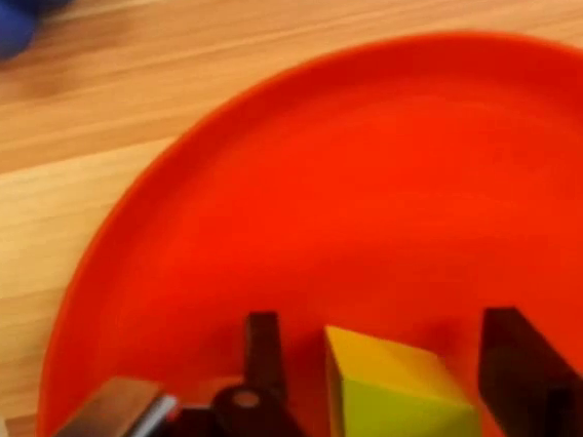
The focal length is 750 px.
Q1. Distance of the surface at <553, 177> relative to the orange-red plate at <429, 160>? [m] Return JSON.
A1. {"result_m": 0.030}

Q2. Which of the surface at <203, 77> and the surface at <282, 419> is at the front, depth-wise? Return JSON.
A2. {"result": "surface at <282, 419>"}

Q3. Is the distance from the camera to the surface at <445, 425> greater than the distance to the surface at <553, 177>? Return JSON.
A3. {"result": false}

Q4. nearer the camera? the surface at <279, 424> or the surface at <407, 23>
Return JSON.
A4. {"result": "surface at <279, 424>"}

